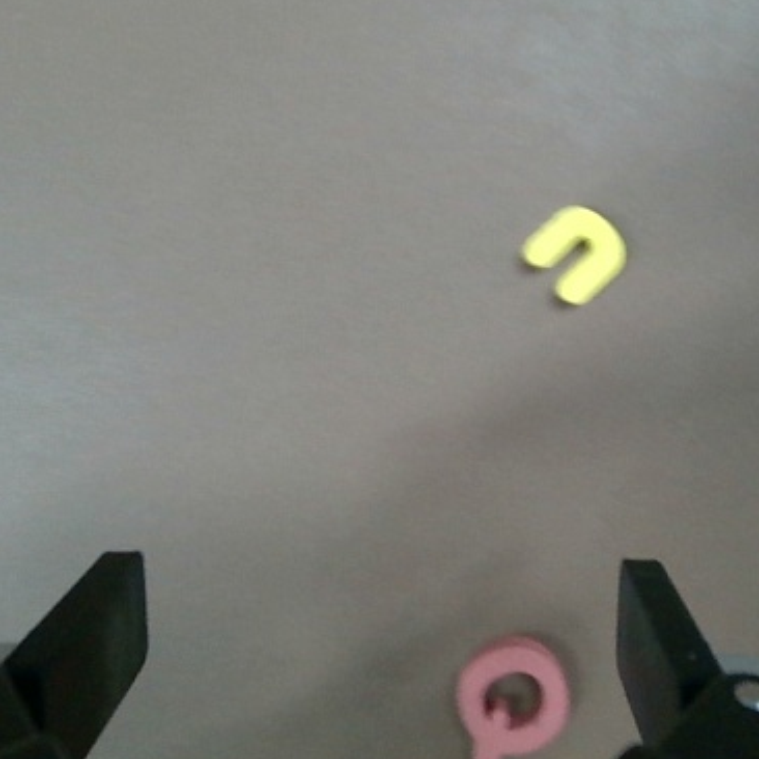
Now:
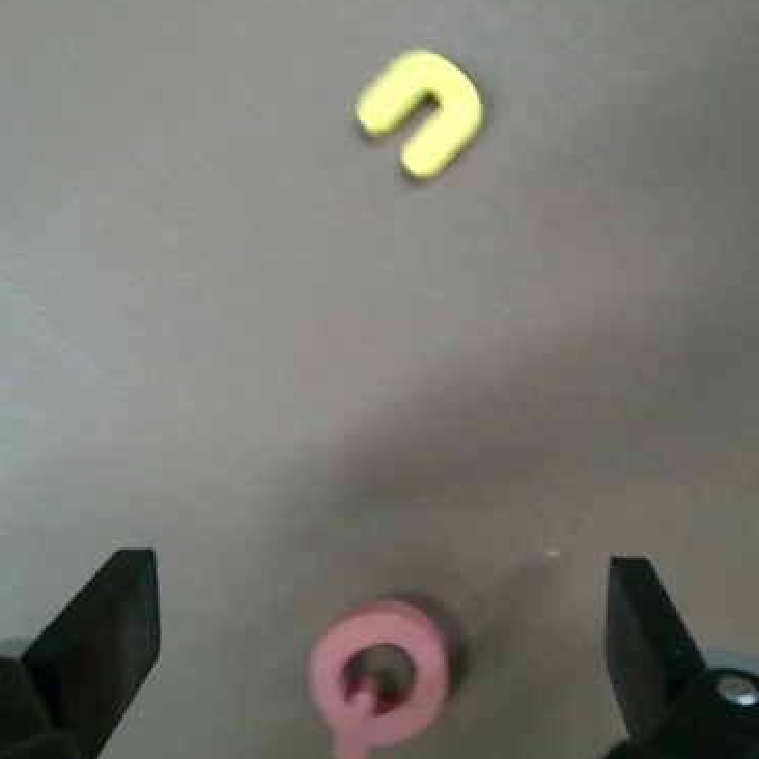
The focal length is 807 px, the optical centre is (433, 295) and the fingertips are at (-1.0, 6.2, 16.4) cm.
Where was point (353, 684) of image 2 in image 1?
[490, 704]
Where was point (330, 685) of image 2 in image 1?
[473, 706]
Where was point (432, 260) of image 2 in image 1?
[571, 369]
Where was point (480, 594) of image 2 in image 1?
[593, 635]
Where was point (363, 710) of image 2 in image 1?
[499, 725]
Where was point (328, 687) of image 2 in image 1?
[472, 708]
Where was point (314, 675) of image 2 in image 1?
[461, 695]
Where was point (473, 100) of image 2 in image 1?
[619, 248]
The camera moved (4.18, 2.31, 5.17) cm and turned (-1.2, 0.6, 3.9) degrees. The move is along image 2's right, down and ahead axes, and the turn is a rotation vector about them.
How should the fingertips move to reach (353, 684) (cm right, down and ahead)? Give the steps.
Match in image 1: (490, 704)
Lens distortion: small
Corrected for the turn = (490, 704) rotated by (1.2, -0.6, -3.9) degrees = (508, 678)
Shift in x = 508 - 353 = 155 px
Pixels from centre = 508 - 433 = 75 px
Depth = (focal length · move right - pixels from centre · move ahead) / shift = (807 · 4.18 - 75 · 5.17) / 155 = (3373.26 - 387.75) / 155 = 2985.51 / 155 = 19.3 cm
Right of the camera = (x - centre x) · depth / focal length = (353 - 433) · 19.3 / 807 = -1.9 cm
Down from the camera = (y - centre y) · depth / focal length = (684 - 295) · 19.3 / 807 = 9.3 cm
Offset = (right, down, depth) - fingertips = (-1.9, 9.3, 19.3) - (-1.0, 6.2, 16.4) = (-0.9, 3.1, 2.9) cm
Would closing now pinch that exact spot? no
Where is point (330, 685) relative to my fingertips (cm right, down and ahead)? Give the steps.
Match in image 1: (473, 706)
Lens distortion: small
Corrected for the turn = (473, 706) rotated by (1.2, -0.6, -3.9) degrees = (491, 681)
Shift in x = 491 - 330 = 161 px
Pixels from centre = 491 - 433 = 58 px
Depth = (focal length · move right - pixels from centre · move ahead) / shift = (807 · 4.18 - 58 · 5.17) / 161 = (3373.26 - 299.86) / 161 = 3073.4 / 161 = 19.1 cm
Right of the camera = (x - centre x) · depth / focal length = (330 - 433) · 19.1 / 807 = -2.4 cm
Down from the camera = (y - centre y) · depth / focal length = (685 - 295) · 19.1 / 807 = 9.2 cm
Offset = (right, down, depth) - fingertips = (-2.4, 9.2, 19.1) - (-1.0, 6.2, 16.4) = (-1.4, 3.0, 2.7) cm
Would closing now pinch that exact spot? no
